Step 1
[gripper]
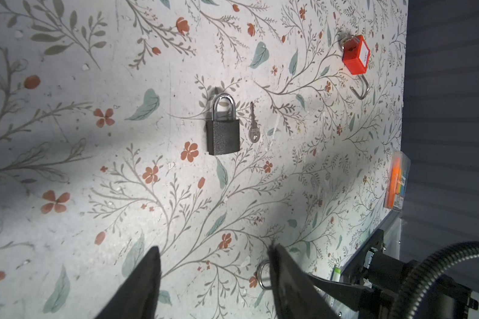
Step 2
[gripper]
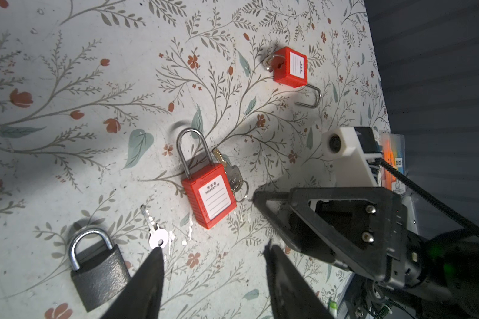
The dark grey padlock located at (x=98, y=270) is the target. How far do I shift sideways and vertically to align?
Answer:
3.2 inches to the left and 2.1 inches down
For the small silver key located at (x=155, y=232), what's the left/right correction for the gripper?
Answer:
2.0 inches to the left
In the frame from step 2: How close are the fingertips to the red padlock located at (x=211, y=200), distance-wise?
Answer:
3.7 inches
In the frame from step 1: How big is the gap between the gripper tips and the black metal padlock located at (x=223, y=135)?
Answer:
3.9 inches
